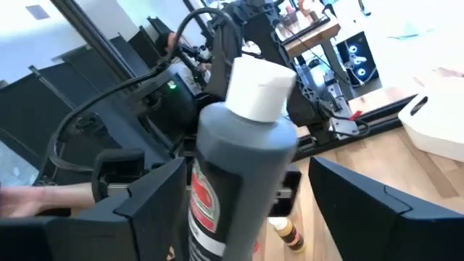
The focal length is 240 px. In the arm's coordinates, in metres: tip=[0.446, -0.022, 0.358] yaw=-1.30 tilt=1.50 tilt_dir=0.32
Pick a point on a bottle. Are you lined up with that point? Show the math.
Bottle: pixel (247, 138)
Where the gripper would land if lowered vertically: (253, 168)
Error right in the image ≈ 0.005 m (measured in the arm's xy plane; from this camera angle, the point appears left of the landing spot)
Error up in the image ≈ 0.001 m
Image right, in the arm's axes = (cos(yaw), sin(yaw)) = (cos(-1.30), sin(-1.30)) = (0.267, -0.964)
Image up, in the arm's axes = (-sin(yaw), cos(yaw)) = (0.964, 0.267)
Move = error right * image right + error up * image up = 0.005 * (0.267, -0.964) + 0.001 * (0.964, 0.267) = (0.002, -0.005) m
Target = tip + move = (0.446, -0.022) + (0.002, -0.005) = (0.448, -0.027) m
Distance to move = sqrt(0.002^2 + (-0.005)^2) = 0.005 m
Lined up (within 0.02 m)? 0.005 < 0.02, so yes
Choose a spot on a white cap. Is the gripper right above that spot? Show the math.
White cap: pixel (262, 83)
Where the gripper would land if lowered vertically: (253, 168)
Error right in the image ≈ 0.023 m
Error up in the image ≈ 0.006 m
Image right, in the arm's axes = (cos(yaw), sin(yaw)) = (cos(-1.30), sin(-1.30)) = (0.267, -0.964)
Image up, in the arm's axes = (-sin(yaw), cos(yaw)) = (0.964, 0.267)
Move = error right * image right + error up * image up = 0.023 * (0.267, -0.964) + 0.006 * (0.964, 0.267) = (0.012, -0.021) m
Target = tip + move = (0.446, -0.022) + (0.012, -0.021) = (0.458, -0.043) m
Distance to move = sqrt(0.012^2 + (-0.021)^2) = 0.024 m
Lined up (within 0.02 m)? 0.024 >= 0.02, so no
